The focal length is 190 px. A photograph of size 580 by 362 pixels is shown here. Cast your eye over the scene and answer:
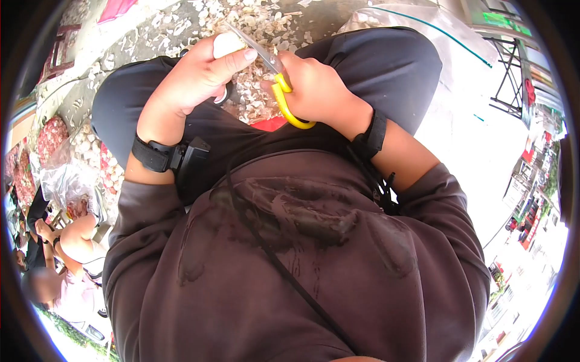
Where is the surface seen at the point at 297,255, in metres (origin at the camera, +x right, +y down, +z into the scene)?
(0.007, 0.068, 0.158)

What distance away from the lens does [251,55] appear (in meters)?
0.16

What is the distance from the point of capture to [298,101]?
8.62 inches

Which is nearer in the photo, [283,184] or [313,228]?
[313,228]

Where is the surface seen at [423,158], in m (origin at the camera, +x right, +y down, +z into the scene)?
(0.194, -0.032, 0.217)

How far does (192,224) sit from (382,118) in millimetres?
272

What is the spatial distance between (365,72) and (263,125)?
42.0 cm

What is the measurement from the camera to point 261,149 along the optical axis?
304 mm

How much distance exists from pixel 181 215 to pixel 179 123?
5.21 inches

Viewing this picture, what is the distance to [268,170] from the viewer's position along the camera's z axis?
0.24 meters

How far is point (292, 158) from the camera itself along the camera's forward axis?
242 mm

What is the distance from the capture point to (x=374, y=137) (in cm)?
21.5

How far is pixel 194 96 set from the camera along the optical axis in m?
0.16

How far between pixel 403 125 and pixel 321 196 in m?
0.18

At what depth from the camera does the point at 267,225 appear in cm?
19.2

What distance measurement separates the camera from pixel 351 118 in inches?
8.63

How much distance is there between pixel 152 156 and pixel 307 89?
7.93 inches

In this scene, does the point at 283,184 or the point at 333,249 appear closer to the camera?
the point at 333,249

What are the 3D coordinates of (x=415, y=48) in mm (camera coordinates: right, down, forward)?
(191, -200, 179)

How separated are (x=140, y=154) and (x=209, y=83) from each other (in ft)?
0.37
